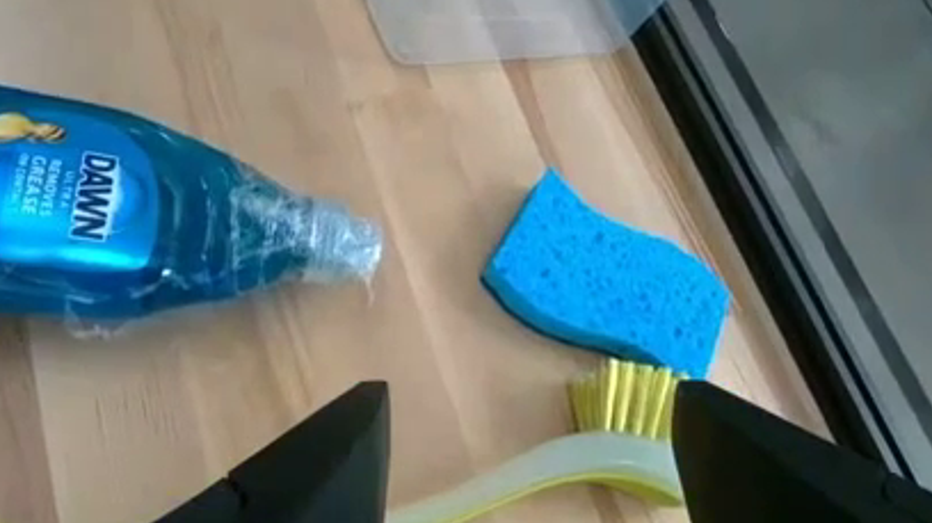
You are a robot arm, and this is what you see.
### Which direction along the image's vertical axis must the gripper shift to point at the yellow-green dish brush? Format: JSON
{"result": "down"}

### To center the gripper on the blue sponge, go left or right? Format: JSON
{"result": "right"}

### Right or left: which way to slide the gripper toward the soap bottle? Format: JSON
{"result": "left"}

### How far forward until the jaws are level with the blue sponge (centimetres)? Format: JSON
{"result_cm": 20.1}

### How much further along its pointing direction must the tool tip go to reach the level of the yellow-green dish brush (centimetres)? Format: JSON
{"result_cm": 12.1}

